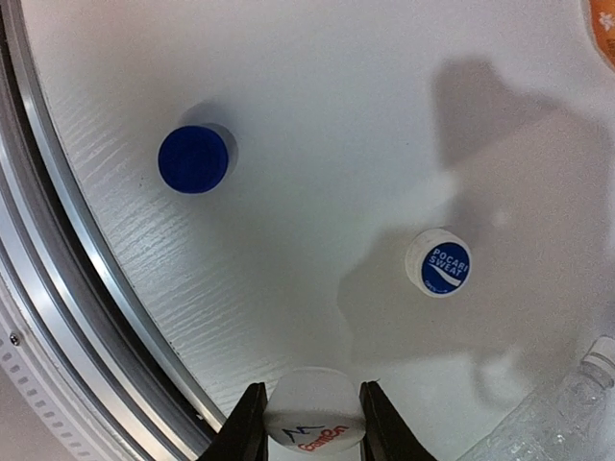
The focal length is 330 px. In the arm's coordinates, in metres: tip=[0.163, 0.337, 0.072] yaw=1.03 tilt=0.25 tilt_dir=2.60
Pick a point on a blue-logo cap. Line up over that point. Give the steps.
Blue-logo cap: pixel (445, 269)
Going straight down, the gripper lands at: (312, 397)
Gap right in the picture ≈ 0.061 m
Gap up in the picture ≈ 0.025 m
Picture right, in the arm's axes = (cos(yaw), sin(yaw)) = (cos(1.03), sin(1.03)) = (0.515, 0.857)
Picture up, in the arm's axes = (-sin(yaw), cos(yaw)) = (-0.857, 0.515)
Move = gap right × picture right + gap up × picture up = 0.061 × (0.515, 0.857) + 0.025 × (-0.857, 0.515) = (0.010, 0.065) m
Target = tip + move = (0.163, 0.337) + (0.010, 0.065) = (0.173, 0.402) m
Distance to move = √(0.010² + 0.065²) = 0.066 m
Lined up before the move (within 0.02 m)? 0.066 ≥ 0.02, so no
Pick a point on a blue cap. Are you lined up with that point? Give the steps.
Blue cap: pixel (193, 154)
Going straight down, the gripper lands at: (312, 397)
Gap right in the picture ≈ -0.049 m
Gap up in the picture ≈ 0.078 m
Picture right, in the arm's axes = (cos(yaw), sin(yaw)) = (cos(1.03), sin(1.03)) = (0.515, 0.857)
Picture up, in the arm's axes = (-sin(yaw), cos(yaw)) = (-0.857, 0.515)
Move = gap right × picture right + gap up × picture up = -0.049 × (0.515, 0.857) + 0.078 × (-0.857, 0.515) = (-0.092, -0.002) m
Target = tip + move = (0.163, 0.337) + (-0.092, -0.002) = (0.071, 0.335) m
Distance to move = √((-0.092)² + (-0.002)²) = 0.092 m
Lined up (within 0.02 m)? 0.092 ≥ 0.02, so no
